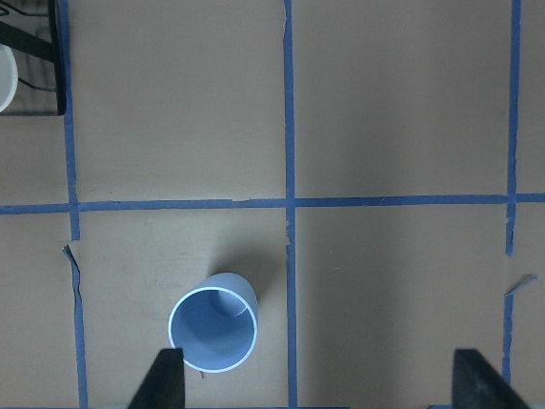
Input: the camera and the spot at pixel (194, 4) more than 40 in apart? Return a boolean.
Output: false
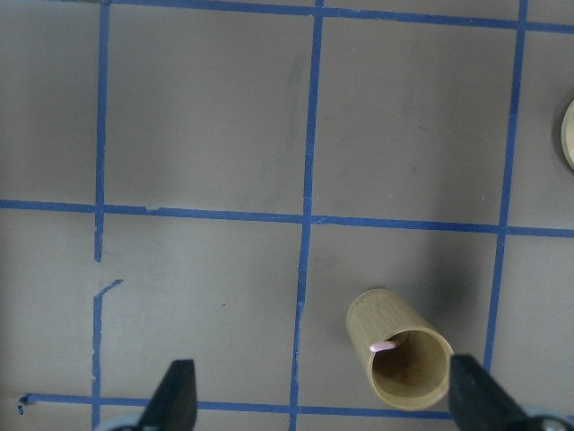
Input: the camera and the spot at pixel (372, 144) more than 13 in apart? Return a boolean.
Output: true
